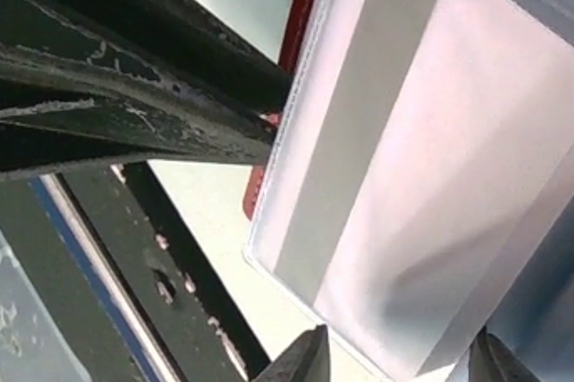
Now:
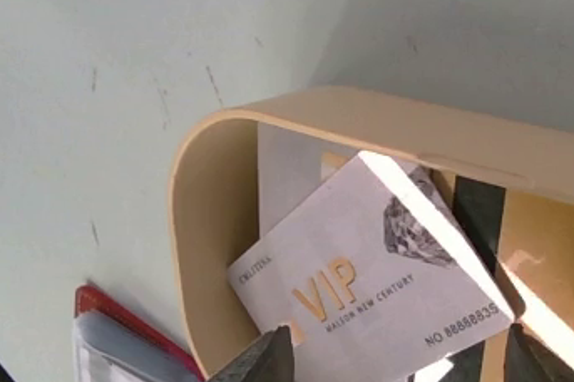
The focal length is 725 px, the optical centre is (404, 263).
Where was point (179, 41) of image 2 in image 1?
out of view
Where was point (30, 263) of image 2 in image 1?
out of view
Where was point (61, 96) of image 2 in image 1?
out of view
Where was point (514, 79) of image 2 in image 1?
out of view
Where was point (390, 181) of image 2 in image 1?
out of view
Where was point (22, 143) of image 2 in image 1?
out of view
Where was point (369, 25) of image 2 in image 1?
out of view
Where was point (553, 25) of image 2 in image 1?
out of view
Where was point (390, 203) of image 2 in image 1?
out of view
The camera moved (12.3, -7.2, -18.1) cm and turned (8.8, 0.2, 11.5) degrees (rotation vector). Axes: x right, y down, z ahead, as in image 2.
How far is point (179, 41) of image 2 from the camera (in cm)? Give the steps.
Match in image 1: out of view, so can't triangulate
Estimated depth ≈ 23.6 cm
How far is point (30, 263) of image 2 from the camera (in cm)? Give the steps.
Match in image 1: out of view, so can't triangulate
Estimated depth ≈ 35.6 cm
